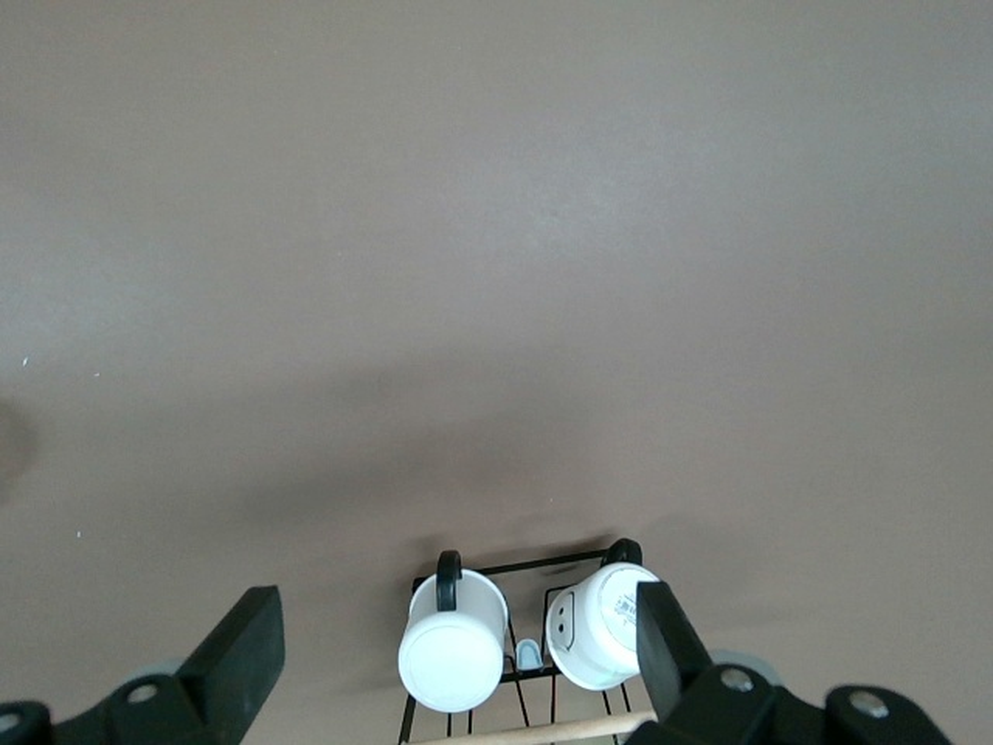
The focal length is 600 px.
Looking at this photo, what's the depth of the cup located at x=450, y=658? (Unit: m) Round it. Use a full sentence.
The cup located at x=450, y=658 has a depth from the camera of 0.49 m.
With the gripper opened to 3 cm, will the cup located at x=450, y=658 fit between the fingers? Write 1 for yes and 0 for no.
0
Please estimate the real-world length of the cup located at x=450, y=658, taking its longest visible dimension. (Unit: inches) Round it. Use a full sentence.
Physically, the cup located at x=450, y=658 is about 5 in in length.
